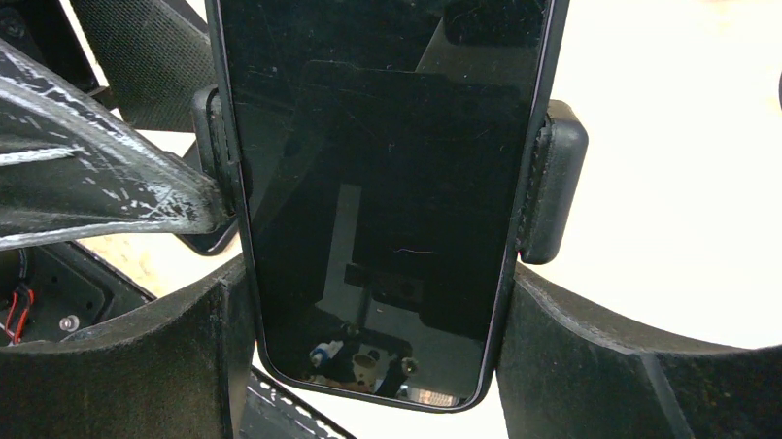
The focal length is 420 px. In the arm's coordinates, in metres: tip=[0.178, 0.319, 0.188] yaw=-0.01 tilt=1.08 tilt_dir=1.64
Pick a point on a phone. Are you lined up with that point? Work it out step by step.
Phone: pixel (386, 67)
Spot straight below the gripper: (373, 255)
Gap right in the picture ≈ 0.014 m
Gap up in the picture ≈ 0.033 m
Picture right, in the arm's axes = (cos(yaw), sin(yaw)) = (cos(-0.01), sin(-0.01)) = (1.000, -0.010)
Picture up, in the arm's axes = (-sin(yaw), cos(yaw)) = (0.010, 1.000)
Move = gap right · picture right + gap up · picture up = 0.014 · (1.000, -0.010) + 0.033 · (0.010, 1.000) = (0.014, 0.033) m
New position = tip + move = (0.178, 0.319) + (0.014, 0.033) = (0.192, 0.352) m
Length of the move = √(0.014² + 0.033²) = 0.036 m
Lined up (within 0.02 m)? 0.036 ≥ 0.02, so no
